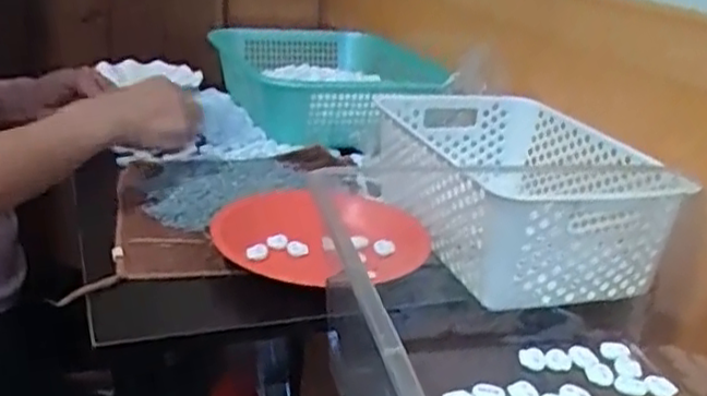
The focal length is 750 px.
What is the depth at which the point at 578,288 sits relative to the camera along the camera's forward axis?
64.9 centimetres

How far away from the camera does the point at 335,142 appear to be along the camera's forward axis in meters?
1.034

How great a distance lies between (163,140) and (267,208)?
6.54 inches

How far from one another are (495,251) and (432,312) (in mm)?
77

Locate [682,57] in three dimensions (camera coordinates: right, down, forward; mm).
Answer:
(402, -172, 910)

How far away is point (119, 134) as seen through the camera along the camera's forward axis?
772 mm

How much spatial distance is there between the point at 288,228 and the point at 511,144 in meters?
0.334

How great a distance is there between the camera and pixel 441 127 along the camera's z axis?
90.2cm

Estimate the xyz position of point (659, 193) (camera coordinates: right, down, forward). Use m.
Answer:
(0.254, -0.004, 0.619)

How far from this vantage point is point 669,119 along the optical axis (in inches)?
28.54

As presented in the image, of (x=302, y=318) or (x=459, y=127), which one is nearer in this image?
(x=302, y=318)

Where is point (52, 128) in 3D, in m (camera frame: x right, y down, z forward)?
(-0.280, -0.065, 0.704)

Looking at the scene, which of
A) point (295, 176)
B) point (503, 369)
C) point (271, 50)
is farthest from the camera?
point (271, 50)

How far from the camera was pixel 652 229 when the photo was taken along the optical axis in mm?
642

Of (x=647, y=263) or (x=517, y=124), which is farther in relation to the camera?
(x=517, y=124)

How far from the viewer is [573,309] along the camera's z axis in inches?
26.73

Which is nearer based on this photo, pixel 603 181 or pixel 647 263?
pixel 603 181

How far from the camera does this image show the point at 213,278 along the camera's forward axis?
653 mm

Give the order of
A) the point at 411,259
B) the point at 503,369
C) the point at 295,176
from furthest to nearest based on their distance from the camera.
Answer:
the point at 295,176 → the point at 411,259 → the point at 503,369

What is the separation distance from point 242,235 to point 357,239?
0.368ft

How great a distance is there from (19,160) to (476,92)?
532 mm

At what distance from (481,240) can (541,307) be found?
0.085 meters

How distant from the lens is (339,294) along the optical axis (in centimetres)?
58.2
